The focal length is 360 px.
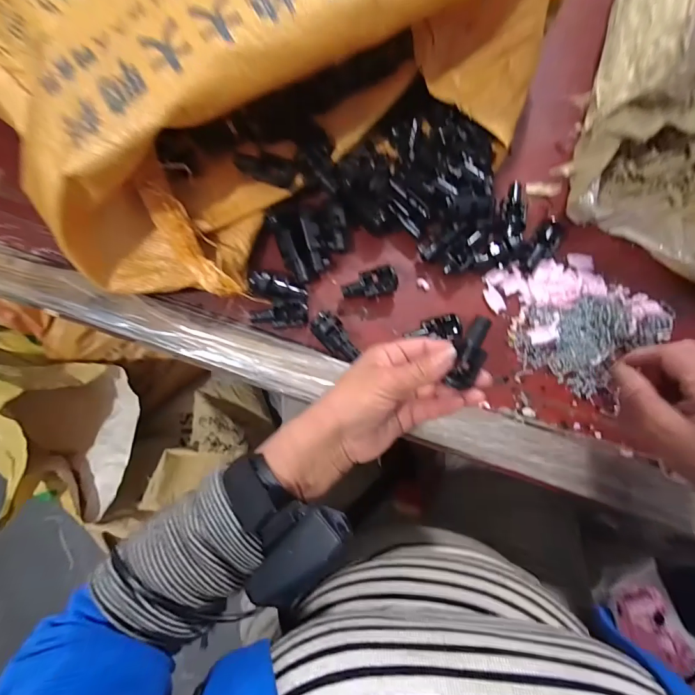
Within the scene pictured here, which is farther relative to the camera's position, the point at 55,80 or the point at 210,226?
the point at 210,226

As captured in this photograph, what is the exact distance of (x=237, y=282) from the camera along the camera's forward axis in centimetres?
33.5

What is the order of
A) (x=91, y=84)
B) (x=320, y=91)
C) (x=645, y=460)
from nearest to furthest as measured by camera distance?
1. (x=91, y=84)
2. (x=645, y=460)
3. (x=320, y=91)

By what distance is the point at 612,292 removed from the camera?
0.363 metres

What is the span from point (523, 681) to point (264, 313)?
29.5 centimetres

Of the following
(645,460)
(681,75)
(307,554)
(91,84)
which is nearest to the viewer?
(307,554)

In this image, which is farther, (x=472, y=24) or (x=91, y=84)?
(x=472, y=24)

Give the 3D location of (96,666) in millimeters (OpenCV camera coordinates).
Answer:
(-131, 167, 191)

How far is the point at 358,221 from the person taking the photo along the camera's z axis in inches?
14.50

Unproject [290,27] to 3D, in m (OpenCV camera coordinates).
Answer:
(-0.038, -0.216, 0.245)

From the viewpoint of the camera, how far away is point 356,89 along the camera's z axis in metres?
0.372

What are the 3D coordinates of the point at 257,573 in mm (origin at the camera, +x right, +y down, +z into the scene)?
(-56, 141, 227)

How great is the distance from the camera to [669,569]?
0.845 feet

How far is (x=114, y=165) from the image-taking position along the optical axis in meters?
0.257

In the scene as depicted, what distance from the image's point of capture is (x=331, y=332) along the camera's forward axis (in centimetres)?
33.2

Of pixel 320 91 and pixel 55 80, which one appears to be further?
pixel 320 91

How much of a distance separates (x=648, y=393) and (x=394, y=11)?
33.3 cm

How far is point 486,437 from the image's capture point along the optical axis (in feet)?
1.049

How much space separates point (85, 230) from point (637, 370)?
0.438m

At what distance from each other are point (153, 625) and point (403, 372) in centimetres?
21.1

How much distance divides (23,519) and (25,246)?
3.465ft

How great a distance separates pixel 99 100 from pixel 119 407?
593 millimetres

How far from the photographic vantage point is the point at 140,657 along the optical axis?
8.00 inches
